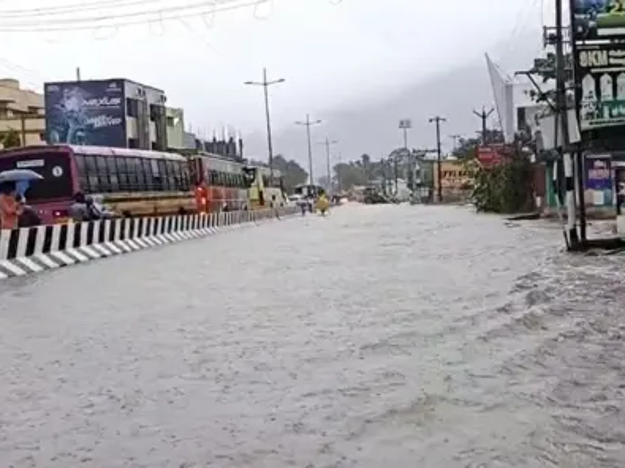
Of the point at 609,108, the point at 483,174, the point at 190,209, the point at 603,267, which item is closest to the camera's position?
the point at 603,267

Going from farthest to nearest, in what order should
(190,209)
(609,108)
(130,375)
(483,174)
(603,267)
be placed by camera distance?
1. (483,174)
2. (190,209)
3. (609,108)
4. (603,267)
5. (130,375)

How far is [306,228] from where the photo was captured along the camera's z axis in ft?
133

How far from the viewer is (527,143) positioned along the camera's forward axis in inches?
2054

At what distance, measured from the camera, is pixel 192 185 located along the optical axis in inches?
1827

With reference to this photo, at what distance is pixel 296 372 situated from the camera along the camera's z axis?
810cm

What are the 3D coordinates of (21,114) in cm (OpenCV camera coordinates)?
(-1970, -809, 7716)

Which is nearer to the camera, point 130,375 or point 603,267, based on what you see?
point 130,375

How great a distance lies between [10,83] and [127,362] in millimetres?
75245

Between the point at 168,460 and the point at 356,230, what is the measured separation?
1208 inches

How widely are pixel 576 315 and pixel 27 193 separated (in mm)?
24684

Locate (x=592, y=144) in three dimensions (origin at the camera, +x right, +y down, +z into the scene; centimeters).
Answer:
(941, -301, 3758)

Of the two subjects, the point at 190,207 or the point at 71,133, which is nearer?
the point at 190,207

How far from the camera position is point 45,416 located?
6968mm

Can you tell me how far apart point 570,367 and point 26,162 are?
2700 cm

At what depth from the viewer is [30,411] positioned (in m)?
7.14

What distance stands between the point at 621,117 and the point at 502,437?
1688 cm

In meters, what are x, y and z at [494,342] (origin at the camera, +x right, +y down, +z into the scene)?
(1.47, 0.88, 9.08)

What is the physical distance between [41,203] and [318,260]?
14.6 metres

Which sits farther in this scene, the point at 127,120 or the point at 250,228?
the point at 127,120

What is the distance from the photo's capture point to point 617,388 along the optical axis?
700cm

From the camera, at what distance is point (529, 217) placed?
44.4 meters

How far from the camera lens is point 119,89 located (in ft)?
215
